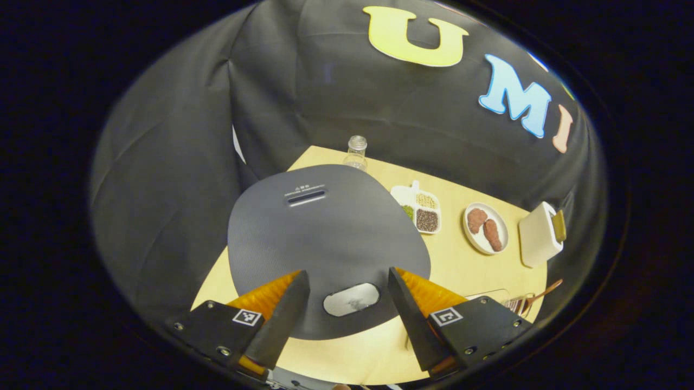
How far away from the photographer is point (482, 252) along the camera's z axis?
1.230 feet

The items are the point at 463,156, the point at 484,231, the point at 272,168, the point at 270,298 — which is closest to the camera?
the point at 270,298

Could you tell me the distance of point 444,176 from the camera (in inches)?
23.46

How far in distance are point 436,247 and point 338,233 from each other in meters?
0.33

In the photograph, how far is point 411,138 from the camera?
1.746ft

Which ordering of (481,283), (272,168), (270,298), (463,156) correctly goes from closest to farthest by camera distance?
(270,298), (481,283), (463,156), (272,168)

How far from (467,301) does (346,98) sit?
0.62 metres

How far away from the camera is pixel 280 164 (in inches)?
30.04

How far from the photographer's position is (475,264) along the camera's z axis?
14.10 inches

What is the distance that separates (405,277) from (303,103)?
0.66m

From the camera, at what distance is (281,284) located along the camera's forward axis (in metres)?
0.12

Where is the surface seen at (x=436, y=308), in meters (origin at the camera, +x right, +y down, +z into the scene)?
(0.056, 0.078, 0.078)

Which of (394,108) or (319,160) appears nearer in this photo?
(394,108)

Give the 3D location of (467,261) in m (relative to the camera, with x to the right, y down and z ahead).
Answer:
(0.326, 0.194, 0.367)

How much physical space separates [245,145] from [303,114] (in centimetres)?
35.5

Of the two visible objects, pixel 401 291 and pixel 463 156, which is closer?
pixel 401 291

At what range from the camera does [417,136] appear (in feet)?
1.69

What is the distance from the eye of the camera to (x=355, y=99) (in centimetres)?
48.0

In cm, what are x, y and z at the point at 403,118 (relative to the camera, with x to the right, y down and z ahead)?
(17.7, -29.8, 48.4)

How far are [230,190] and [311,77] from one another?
63.8 centimetres

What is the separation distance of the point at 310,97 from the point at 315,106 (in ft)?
0.14

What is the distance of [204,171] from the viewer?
1.662 ft

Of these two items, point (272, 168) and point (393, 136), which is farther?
point (272, 168)
